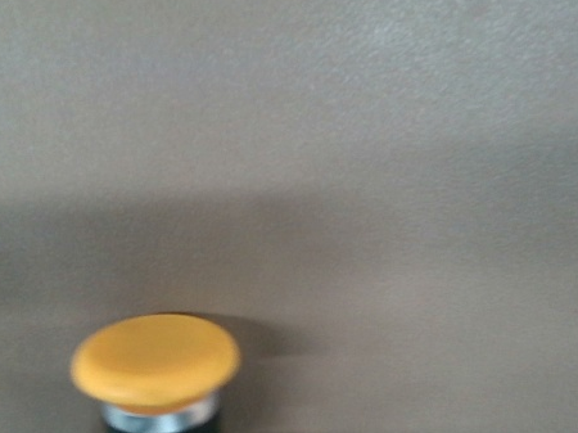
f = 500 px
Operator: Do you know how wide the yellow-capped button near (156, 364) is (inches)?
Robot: 1.6
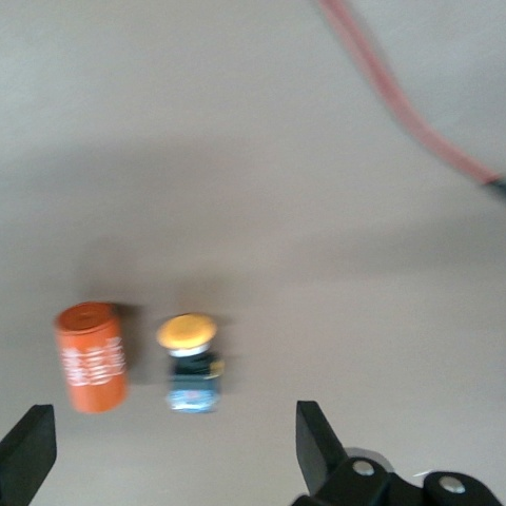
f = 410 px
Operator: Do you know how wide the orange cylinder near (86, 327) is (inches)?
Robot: 1.8
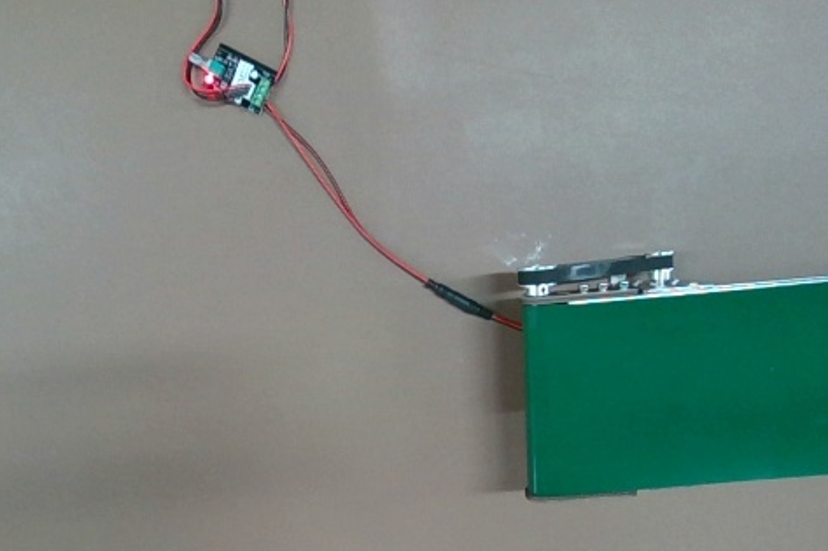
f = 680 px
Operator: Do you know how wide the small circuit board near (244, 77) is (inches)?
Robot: 1.3
